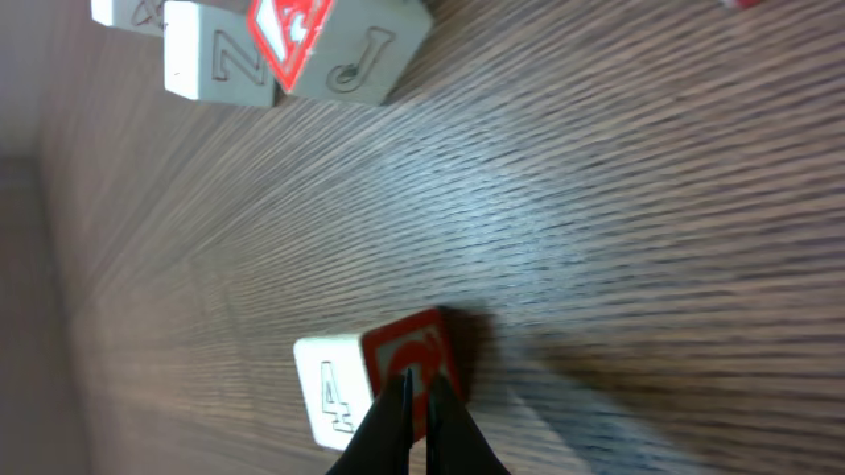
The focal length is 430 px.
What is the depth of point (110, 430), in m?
0.493
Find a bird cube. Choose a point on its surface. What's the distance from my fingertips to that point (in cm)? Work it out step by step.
Where the fingertips would meet: at (417, 393), depth: about 9.5 cm
Bird cube: at (338, 45), depth: about 9.9 cm
Ahead = object depth - fingertip depth = 9.9 - 9.5 = 0.4 cm
Right of the fingertips: about -1.8 cm
Down from the fingertips: about -7.9 cm
Distance = sqrt(ahead^2 + right^2 + down^2) = sqrt(0.4^2 + (-1.8)^2 + (-7.9)^2) = 8.1 cm
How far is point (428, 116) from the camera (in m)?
0.115
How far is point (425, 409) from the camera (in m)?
0.108
